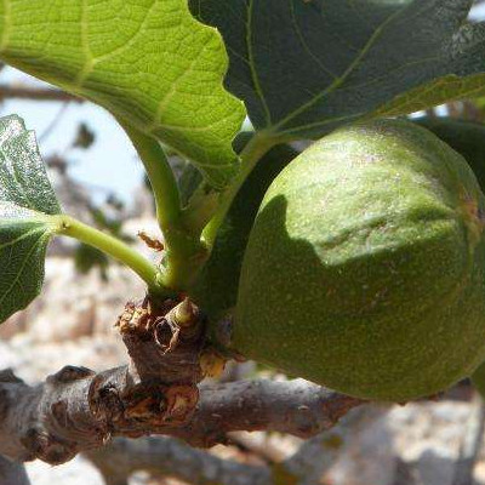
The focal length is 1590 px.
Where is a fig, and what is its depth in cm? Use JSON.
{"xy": [376, 266], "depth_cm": 26.6}
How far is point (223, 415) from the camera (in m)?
0.360
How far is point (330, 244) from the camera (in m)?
0.267
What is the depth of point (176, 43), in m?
0.266
